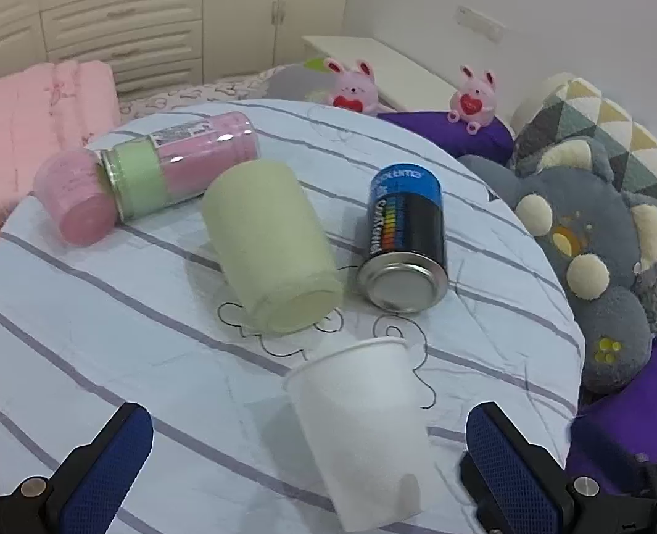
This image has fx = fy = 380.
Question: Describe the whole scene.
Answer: A round table with a white and grey striped cover holds a white cup, a pale green cup, a blue and black can, and some pink and green cups lying on their side. Two gripper jaws reach in from the bottom of the view. Behind the table are cream-coloured cabinets, two small pink rabbit figures and a grey plush toy.

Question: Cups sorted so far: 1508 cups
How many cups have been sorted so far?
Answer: So far, 1508 cups have been sorted.

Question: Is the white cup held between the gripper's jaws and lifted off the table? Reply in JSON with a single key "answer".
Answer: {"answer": "no"}

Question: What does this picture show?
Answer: A robot gripper is over a round table with a striped cover, on which there are several cups and a blue and black can.

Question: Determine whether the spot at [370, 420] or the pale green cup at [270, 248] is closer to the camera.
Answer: the spot at [370, 420]

